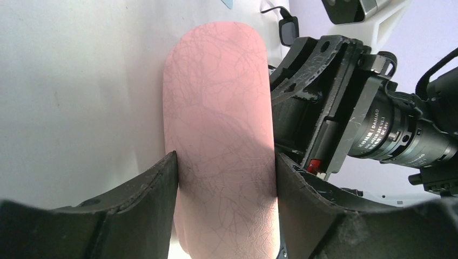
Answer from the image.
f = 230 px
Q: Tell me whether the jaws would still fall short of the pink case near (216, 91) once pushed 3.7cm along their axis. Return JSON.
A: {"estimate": false}
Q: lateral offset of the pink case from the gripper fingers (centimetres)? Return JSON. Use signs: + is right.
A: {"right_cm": -0.6}
